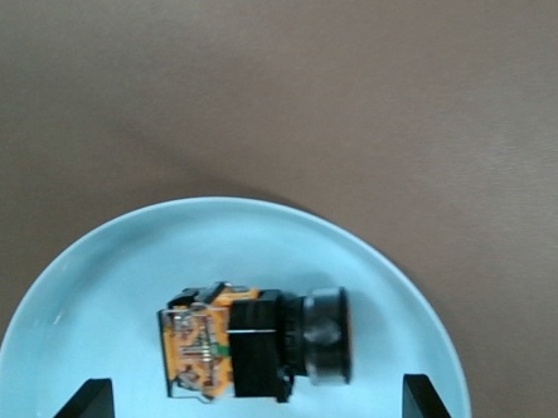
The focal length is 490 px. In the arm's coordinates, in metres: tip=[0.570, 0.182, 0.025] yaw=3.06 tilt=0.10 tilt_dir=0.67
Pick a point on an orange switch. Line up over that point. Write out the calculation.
Orange switch: at (252, 341)
Where the gripper would land: (263, 377)
Offset right in the picture ≈ -0.004 m
Offset up in the picture ≈ 0.014 m
Picture right, in the arm's axes = (cos(yaw), sin(yaw)) = (cos(3.06), sin(3.06)) = (-0.997, 0.082)
Picture up, in the arm's axes = (-sin(yaw), cos(yaw)) = (-0.082, -0.997)
Move = offset right · picture right + offset up · picture up = -0.004 · (-0.997, 0.082) + 0.014 · (-0.082, -0.997) = (0.003, -0.014) m
Goal = tip + move = (0.570, 0.182) + (0.003, -0.014) = (0.573, 0.168) m
Distance to move = √(0.003² + (-0.014)²) = 0.014 m
Lined up before the move (within 0.02 m)? 0.014 < 0.02, so yes
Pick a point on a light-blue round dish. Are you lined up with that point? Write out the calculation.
Light-blue round dish: at (113, 310)
Where the gripper would land: (263, 377)
Offset right in the picture ≈ -0.065 m
Offset up in the picture ≈ 0.013 m
Picture right, in the arm's axes = (cos(yaw), sin(yaw)) = (cos(3.06), sin(3.06)) = (-0.997, 0.082)
Picture up, in the arm's axes = (-sin(yaw), cos(yaw)) = (-0.082, -0.997)
Move = offset right · picture right + offset up · picture up = -0.065 · (-0.997, 0.082) + 0.013 · (-0.082, -0.997) = (0.064, -0.018) m
Goal = tip + move = (0.570, 0.182) + (0.064, -0.018) = (0.634, 0.164) m
Distance to move = √(0.064² + (-0.018)²) = 0.066 m
Lined up (within 0.02 m)? 0.066 ≥ 0.02, so no
